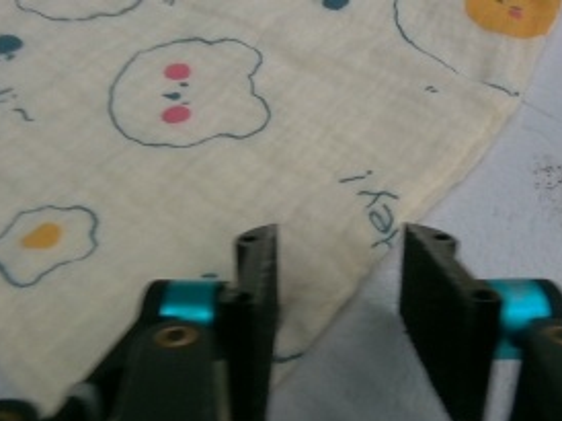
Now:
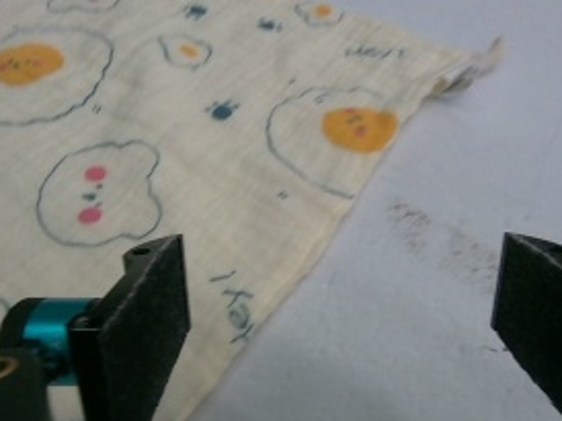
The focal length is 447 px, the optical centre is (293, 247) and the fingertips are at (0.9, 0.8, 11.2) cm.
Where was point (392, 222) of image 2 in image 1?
[542, 190]
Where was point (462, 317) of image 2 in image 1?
out of view
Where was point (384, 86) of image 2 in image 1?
out of view
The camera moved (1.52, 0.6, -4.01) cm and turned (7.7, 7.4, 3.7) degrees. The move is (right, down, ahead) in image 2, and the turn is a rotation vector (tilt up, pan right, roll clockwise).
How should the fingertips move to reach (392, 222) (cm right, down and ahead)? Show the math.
In image 1: (542, 190)
Lens distortion: small
Corrected for the turn = (542, 190) rotated by (-7.7, -7.4, -3.7) degrees = (467, 239)
Disparity in x = 467 - 392 = 75 px
Pixels from centre = 467 - 293 = 174 px
Depth = (focal length * move right - pixels from centre * move ahead) / disparity = (447 * 1.52 - 174 * (-4.01)) / 75 = (679.44 - (-697.74)) / 75 = 1377.18 / 75 = 18.4 cm
Right of the camera = (x - centre x) * depth / focal length = (392 - 293) * 18.4 / 447 = 4.1 cm
Down from the camera = (y - centre y) * depth / focal length = (222 - 247) * 18.4 / 447 = -1.0 cm
From the fingertips = (right, down, depth) - fingertips = (4.1, -1.0, 18.4) - (0.9, 0.8, 11.2) = (3.2, -1.8, 7.2) cm
Between the fingers? no
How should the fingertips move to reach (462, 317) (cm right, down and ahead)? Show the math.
In image 1: out of view, so can't triangulate
Depth by eye: about 15.3 cm
Right of the camera = (x - centre x) * depth / focal length = (462 - 293) * 15.3 / 447 = 5.8 cm
Down from the camera = (y - centre y) * depth / focal length = (317 - 247) * 15.3 / 447 = 2.4 cm
From the fingertips = (right, down, depth) - fingertips = (5.8, 2.4, 15.3) - (0.9, 0.8, 11.2) = (4.9, 1.6, 4.1) cm
Between the fingers? no
